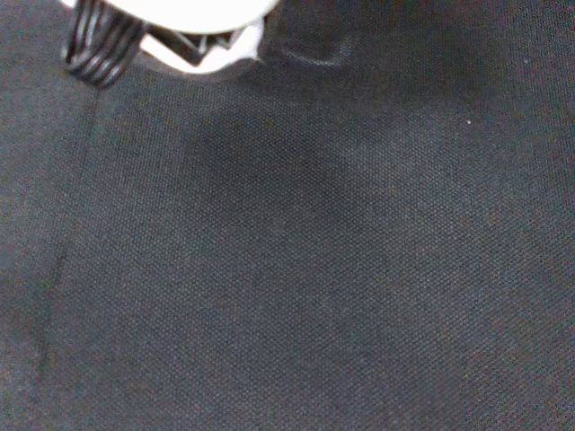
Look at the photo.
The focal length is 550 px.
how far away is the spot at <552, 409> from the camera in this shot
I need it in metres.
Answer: Maybe 0.115 metres.
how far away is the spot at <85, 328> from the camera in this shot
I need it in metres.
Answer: Maybe 0.120 metres.
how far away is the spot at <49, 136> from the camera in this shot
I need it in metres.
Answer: Maybe 0.137 metres.
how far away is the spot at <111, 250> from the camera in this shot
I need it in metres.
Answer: Maybe 0.127 metres.
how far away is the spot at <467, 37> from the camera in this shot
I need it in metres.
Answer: Maybe 0.149 metres.
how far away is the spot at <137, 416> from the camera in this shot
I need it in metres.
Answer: Maybe 0.114 metres.
